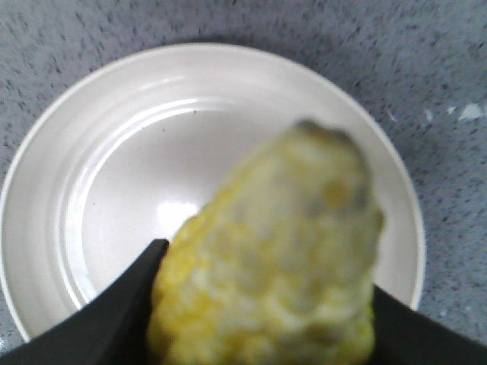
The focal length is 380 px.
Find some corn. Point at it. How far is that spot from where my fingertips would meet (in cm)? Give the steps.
Where the fingertips would meet: at (235, 261), depth ≈ 12.0 cm
Corn: at (262, 283), depth ≈ 7.0 cm
Forward = object depth - fingertip depth = 7.0 - 12.0 = -5.0 cm
Right of the fingertips ≈ 0.5 cm
Down from the fingertips ≈ -0.9 cm
Distance = sqrt(forward^2 + right^2 + down^2) = sqrt((-5.0)^2 + 0.5^2 + (-0.9)^2) = 5.1 cm
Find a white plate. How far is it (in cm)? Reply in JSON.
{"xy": [135, 146], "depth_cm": 20.2}
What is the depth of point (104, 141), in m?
0.197
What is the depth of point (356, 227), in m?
0.069
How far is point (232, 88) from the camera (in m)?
0.188
